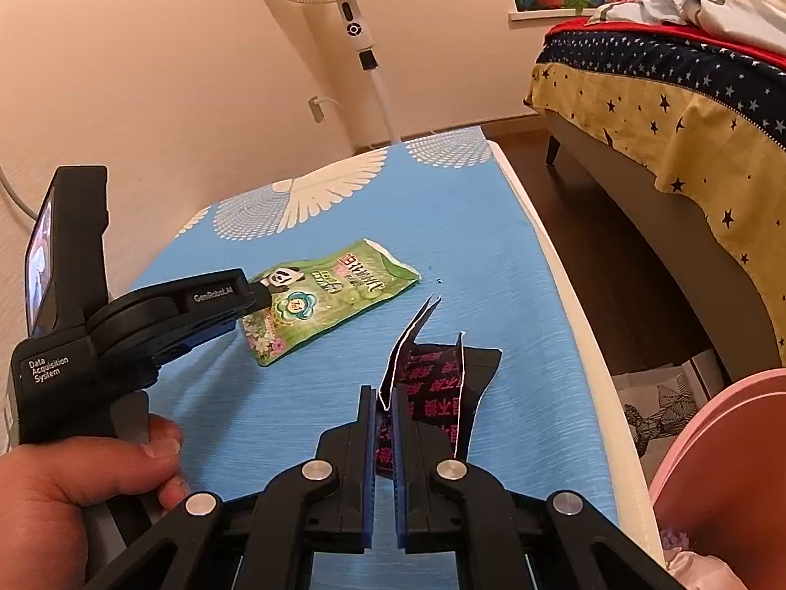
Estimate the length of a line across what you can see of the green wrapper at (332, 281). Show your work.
Physical span ≈ 12.0 cm
Opposite edges: (244, 330), (387, 252)
Apparent span = √((387 - 244)² + (330 - 252)²) = 163 px
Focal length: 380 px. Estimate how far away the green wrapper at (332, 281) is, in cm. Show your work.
Distance = focal length · physical span / apparent span = 380 · 12.0 / 163 = 28.0 cm
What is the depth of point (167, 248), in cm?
46.7
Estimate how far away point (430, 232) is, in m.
0.28
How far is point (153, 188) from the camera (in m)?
0.47
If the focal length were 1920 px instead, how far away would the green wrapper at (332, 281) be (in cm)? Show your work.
Distance = focal length · physical span / apparent span = 1920 · 12.0 / 163 = 141.3 cm
